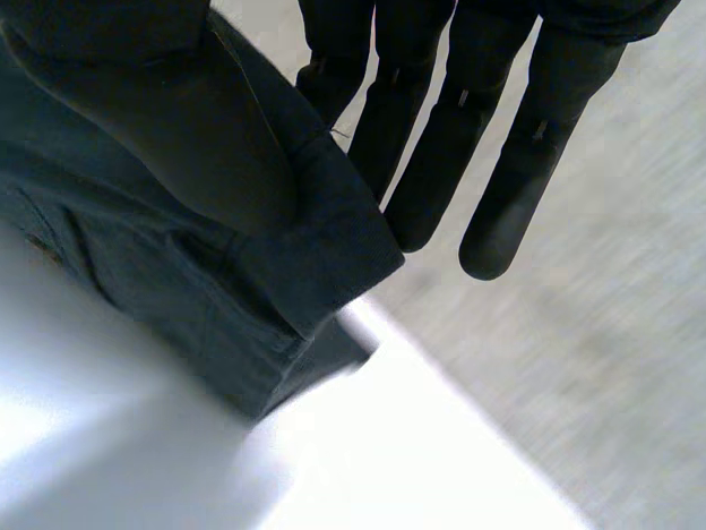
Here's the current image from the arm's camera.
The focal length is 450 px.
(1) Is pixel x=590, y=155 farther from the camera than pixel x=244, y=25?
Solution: no
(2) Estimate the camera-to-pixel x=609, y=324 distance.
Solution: About 0.495 metres from the camera.
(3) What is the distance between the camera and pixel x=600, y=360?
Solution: 0.502 metres.
